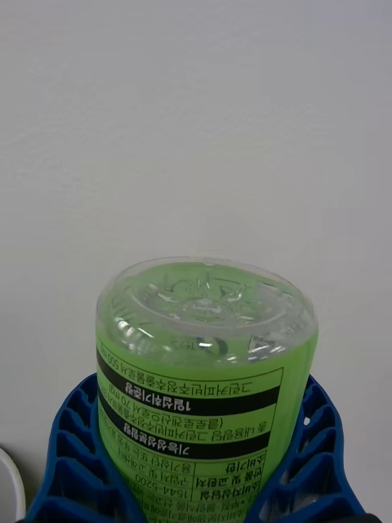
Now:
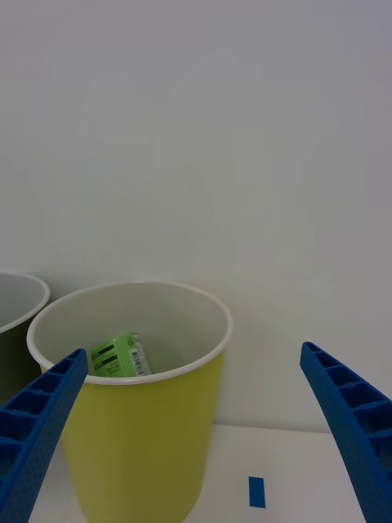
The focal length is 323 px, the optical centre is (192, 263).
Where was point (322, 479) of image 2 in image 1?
out of view
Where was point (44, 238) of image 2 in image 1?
[30, 398]
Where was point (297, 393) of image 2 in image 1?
out of view
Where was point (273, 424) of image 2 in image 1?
out of view
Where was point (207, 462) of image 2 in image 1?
out of view
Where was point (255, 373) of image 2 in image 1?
out of view
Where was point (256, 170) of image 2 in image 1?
out of view
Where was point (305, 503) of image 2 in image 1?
out of view
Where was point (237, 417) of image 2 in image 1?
out of view
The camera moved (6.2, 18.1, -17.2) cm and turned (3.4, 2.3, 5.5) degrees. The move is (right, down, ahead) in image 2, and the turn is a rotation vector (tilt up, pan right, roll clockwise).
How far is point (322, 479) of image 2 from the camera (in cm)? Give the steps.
In image 1: out of view, so can't triangulate
Estimated depth ≈ 41.6 cm
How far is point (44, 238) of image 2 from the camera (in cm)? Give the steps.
In image 1: (30, 398)
Lens distortion: small
Corrected for the turn = (30, 398) rotated by (-3.4, -2.3, -5.5) degrees = (24, 441)
Shift in y = 441 - 238 = 203 px
Pixels from centre = 441 - 263 = 178 px
Depth = (focal length * move down - pixels from centre * move ahead) / shift = (323 * 18.1 - 178 * (-17.2)) / 203 = (5846.3 - (-3061.6)) / 203 = 8907.9 / 203 = 43.9 cm
